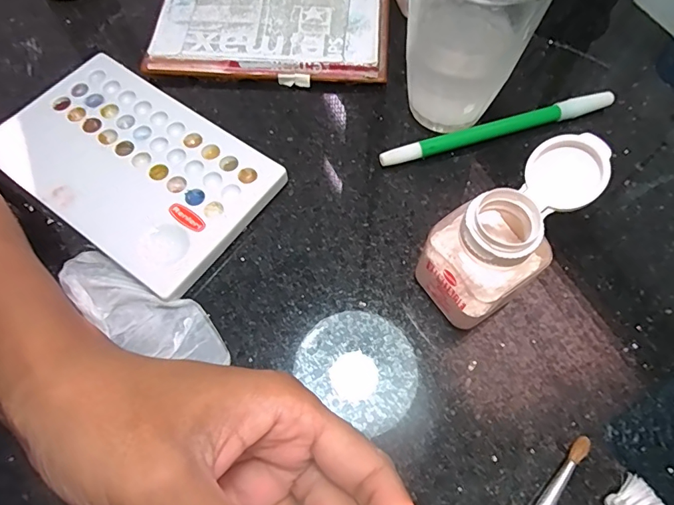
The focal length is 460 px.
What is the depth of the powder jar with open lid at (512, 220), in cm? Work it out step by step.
Opposite edges: (427, 294), (610, 148)
Actual span parallel to the image plane: about 10.3 cm
Span in the image = sqrt((610 - 427)^2 + (294 - 148)^2) = 234 px
Depth = focal length * actual span / span in the image = 460 * 10.3 / 234 = 20.2 cm
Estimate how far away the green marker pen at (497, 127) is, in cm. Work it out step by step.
Opposite edges: (379, 159), (616, 96)
Actual span parallel to the image plane: about 14.2 cm
Span in the image = sqrt((616 - 379)^2 + (159 - 96)^2) = 245 px
Depth = focal length * actual span / span in the image = 460 * 14.2 / 245 = 26.7 cm
